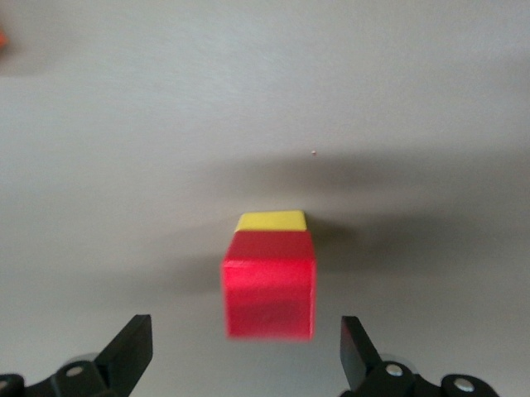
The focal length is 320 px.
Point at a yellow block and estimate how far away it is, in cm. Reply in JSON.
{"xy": [269, 221], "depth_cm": 24.1}
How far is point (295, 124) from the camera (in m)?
0.24
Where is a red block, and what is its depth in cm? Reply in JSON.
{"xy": [269, 285], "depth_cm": 17.2}
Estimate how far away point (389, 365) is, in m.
0.11
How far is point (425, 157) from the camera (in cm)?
24.5
